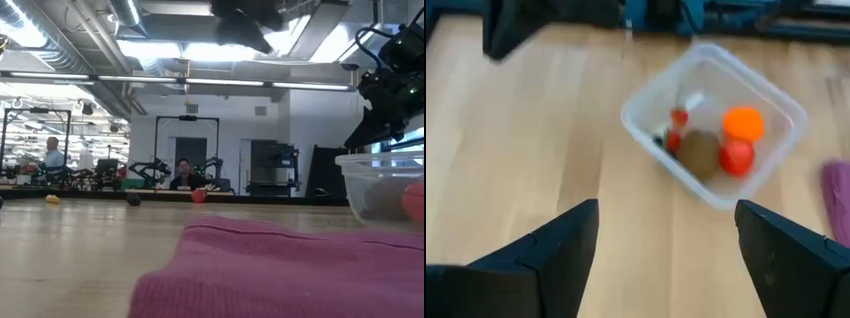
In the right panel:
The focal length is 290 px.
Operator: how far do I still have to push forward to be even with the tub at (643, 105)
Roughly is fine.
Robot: About 25 centimeters
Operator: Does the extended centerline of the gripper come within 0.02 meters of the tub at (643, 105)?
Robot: Yes
